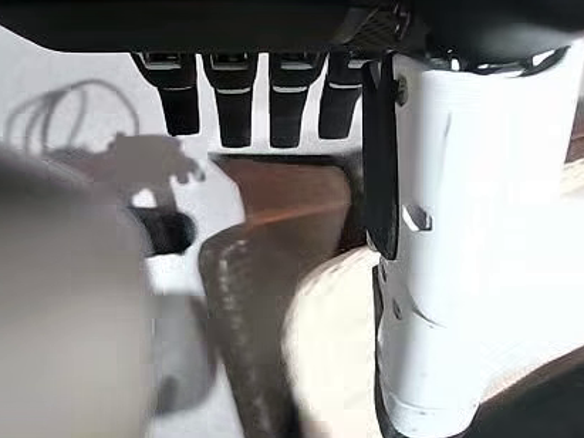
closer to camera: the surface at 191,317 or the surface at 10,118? surface at 10,118
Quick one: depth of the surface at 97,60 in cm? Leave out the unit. 54.8
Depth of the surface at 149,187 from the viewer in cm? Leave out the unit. 57.6
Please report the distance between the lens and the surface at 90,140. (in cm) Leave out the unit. 54.6
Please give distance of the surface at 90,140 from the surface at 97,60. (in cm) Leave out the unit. 10.1
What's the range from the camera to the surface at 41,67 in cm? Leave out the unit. 52.2
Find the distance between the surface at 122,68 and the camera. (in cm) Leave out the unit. 56.0
